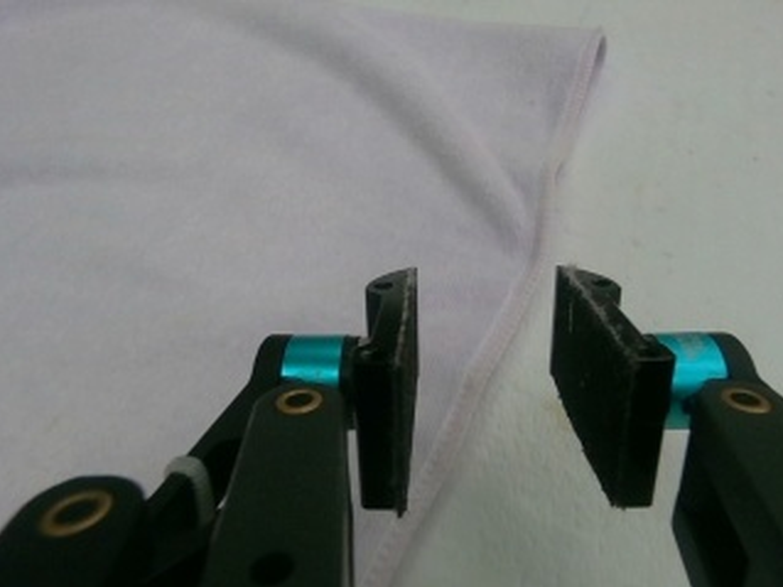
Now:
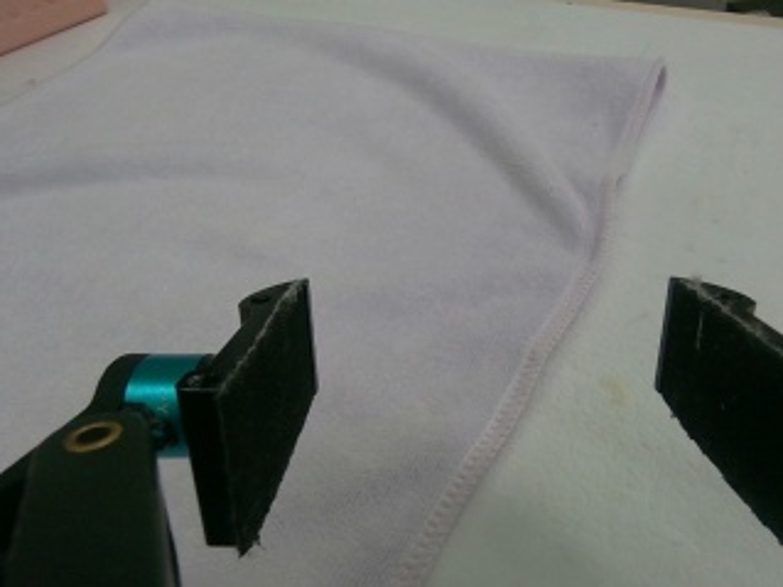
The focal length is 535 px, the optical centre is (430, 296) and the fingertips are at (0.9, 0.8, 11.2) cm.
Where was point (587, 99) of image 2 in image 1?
[523, 75]
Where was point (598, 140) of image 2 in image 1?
[536, 123]
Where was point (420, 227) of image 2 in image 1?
[344, 233]
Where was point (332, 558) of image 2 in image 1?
out of view
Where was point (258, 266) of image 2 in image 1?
[160, 289]
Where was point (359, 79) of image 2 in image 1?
[273, 57]
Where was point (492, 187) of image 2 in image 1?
[422, 183]
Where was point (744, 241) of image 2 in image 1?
[691, 232]
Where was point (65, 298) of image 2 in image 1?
out of view
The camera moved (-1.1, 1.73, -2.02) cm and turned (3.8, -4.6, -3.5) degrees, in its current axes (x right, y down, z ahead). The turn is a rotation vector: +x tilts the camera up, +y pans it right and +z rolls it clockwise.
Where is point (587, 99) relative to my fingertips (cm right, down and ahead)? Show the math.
Same point in image 1: (523, 75)
Lens distortion: small
Corrected for the turn = (523, 75) rotated by (-3.8, 4.6, 3.5) degrees = (577, 119)
Disparity in y = 119 − 99 = 20 px
Pixels from centre = 119 − 296 = -177 px
Depth = (focal length × move down − pixels from centre × move ahead) ÷ disparity = (535 × 1.73 − (-177) × (-2.02)) ÷ 20 = (925.55 − 357.54) ÷ 20 = 568.01 ÷ 20 = 28.4 cm
Right of the camera = (x − centre x) × depth ÷ focal length = (587 − 430) × 28.4 ÷ 535 = 8.3 cm
Down from the camera = (y − centre y) × depth ÷ focal length = (99 − 296) × 28.4 ÷ 535 = -10.5 cm
From the fingertips = (right, down, depth) − fingertips = (8.3, -10.5, 28.4) − (0.9, 0.8, 11.2) = (7.4, -11.3, 17.2) cm
Between the fingers? no
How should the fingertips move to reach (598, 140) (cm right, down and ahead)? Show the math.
Same point in image 1: (536, 123)
Lens distortion: small
Corrected for the turn = (536, 123) rotated by (-3.8, 4.6, 3.5) degrees = (588, 166)
Disparity in y = 166 − 140 = 26 px
Pixels from centre = 166 − 296 = -130 px
Depth = (focal length × move down − pixels from centre × move ahead) ÷ disparity = (535 × 1.73 − (-130) × (-2.02)) ÷ 26 = (925.55 − 262.6) ÷ 26 = 662.95 ÷ 26 = 25.5 cm
Right of the camera = (x − centre x) × depth ÷ focal length = (598 − 430) × 25.5 ÷ 535 = 8.0 cm
Down from the camera = (y − centre y) × depth ÷ focal length = (140 − 296) × 25.5 ÷ 535 = -7.4 cm
From the fingertips = (right, down, depth) − fingertips = (8.0, -7.4, 25.5) − (0.9, 0.8, 11.2) = (7.1, -8.2, 14.3) cm
Between the fingers? no
